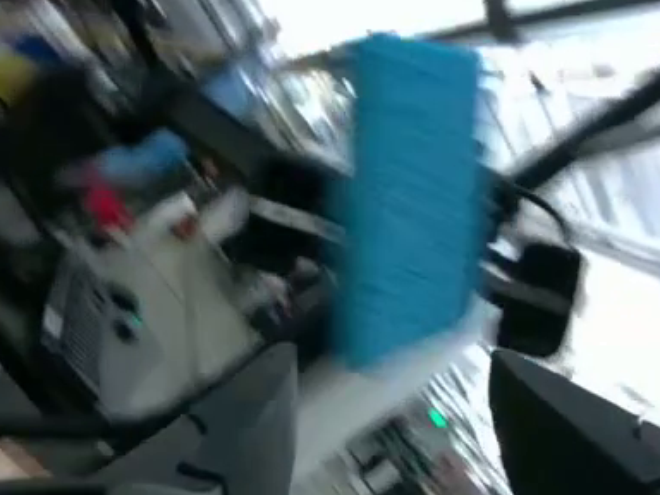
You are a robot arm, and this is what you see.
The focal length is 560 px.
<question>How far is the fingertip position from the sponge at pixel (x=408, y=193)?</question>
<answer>83 mm</answer>
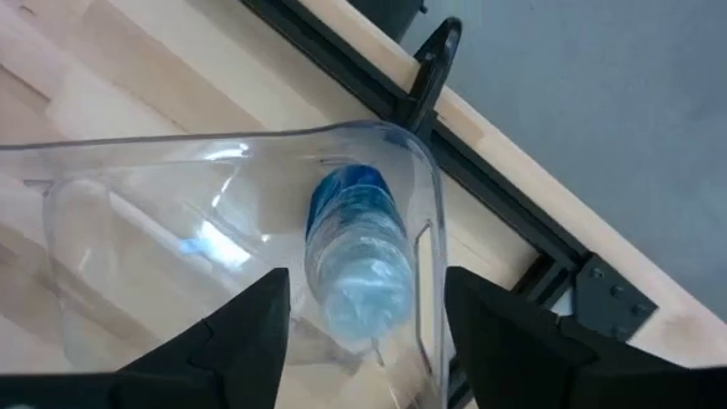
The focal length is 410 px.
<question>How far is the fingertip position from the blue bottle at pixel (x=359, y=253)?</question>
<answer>11 mm</answer>
